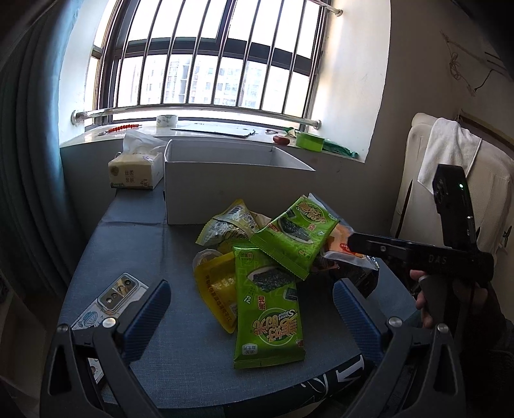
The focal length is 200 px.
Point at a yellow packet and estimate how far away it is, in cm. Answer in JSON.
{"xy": [217, 289], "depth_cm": 20.7}
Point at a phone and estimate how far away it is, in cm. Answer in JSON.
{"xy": [112, 301], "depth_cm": 17.9}
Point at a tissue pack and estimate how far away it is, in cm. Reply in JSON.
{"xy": [137, 172], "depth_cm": 41.5}
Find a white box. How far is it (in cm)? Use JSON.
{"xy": [225, 193], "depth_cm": 34.4}
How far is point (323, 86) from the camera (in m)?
0.905
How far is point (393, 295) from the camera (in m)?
0.272
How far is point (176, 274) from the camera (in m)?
0.253
